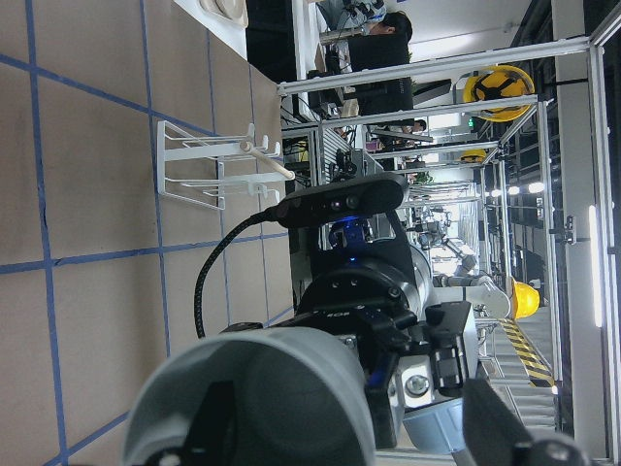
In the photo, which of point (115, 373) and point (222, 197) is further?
point (222, 197)

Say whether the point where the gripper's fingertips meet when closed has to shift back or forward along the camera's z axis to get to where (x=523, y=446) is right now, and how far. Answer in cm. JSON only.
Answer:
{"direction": "back", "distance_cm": 5.1}

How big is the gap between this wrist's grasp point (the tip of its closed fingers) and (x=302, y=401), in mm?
45

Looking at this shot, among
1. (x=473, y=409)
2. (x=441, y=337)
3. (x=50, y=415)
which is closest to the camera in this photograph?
(x=473, y=409)

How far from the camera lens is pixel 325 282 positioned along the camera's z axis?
27.3cm

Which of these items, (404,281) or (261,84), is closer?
(404,281)

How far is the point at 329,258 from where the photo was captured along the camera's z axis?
0.975 ft

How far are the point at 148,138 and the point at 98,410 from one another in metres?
0.435

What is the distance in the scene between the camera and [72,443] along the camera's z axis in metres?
0.577

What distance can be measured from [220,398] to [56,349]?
524 millimetres

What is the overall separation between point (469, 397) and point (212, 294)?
864mm

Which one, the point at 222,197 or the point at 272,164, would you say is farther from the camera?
the point at 222,197

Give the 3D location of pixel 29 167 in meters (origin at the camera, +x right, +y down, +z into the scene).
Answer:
(-0.339, -0.081, 0.537)

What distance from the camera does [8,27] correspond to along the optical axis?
51.5 cm

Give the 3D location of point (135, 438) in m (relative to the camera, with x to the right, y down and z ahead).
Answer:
(-0.061, 0.070, 0.154)

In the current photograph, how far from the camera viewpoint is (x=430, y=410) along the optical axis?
0.881ft

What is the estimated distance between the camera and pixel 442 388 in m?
0.186

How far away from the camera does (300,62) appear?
2.008m

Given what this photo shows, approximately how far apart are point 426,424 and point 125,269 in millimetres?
553

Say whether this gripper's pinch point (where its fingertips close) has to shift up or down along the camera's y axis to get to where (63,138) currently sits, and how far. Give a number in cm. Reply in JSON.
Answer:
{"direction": "up", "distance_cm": 18.4}

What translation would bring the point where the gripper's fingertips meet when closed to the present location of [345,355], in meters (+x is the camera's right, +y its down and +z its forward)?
(0.000, -0.012, 0.008)

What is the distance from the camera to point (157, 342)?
767 millimetres

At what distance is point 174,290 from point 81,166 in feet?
0.951

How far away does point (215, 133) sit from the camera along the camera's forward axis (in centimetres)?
101.7

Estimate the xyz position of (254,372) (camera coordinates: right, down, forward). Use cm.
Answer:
(-2.6, 6.1, 19.9)

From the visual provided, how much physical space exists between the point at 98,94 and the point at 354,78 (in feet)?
2.943

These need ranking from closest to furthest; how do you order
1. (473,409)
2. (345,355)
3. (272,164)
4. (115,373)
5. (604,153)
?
(473,409)
(345,355)
(115,373)
(272,164)
(604,153)
